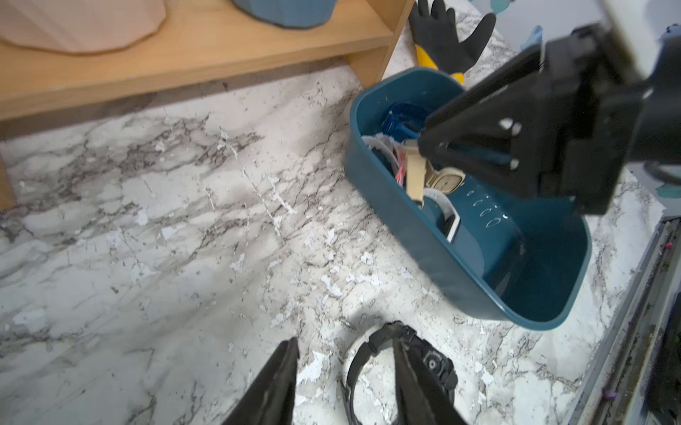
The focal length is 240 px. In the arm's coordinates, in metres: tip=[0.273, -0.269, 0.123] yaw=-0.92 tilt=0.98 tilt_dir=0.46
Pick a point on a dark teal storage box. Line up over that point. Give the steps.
Dark teal storage box: pixel (509, 270)
Spot straight below the gripper: (306, 350)
Offset right in the image ≈ 0.219 m
Offset up in the image ≈ 0.072 m
Image right, in the arm's axes = (cos(yaw), sin(yaw)) = (cos(-0.92), sin(-0.92)) = (0.606, -0.796)
Image up, in the arm's axes = (-sin(yaw), cos(yaw)) = (0.796, 0.606)
Move = offset right × image right + offset up × image up = 0.219 × (0.606, -0.796) + 0.072 × (0.796, 0.606) = (0.190, -0.131) m
Target = tip + move = (0.273, -0.269) + (0.190, -0.131) = (0.463, -0.400) m
Length of the move = √(0.190² + (-0.131)²) = 0.231 m
Lined up to begin with (within 0.02 m)? 0.231 ≥ 0.02, so no
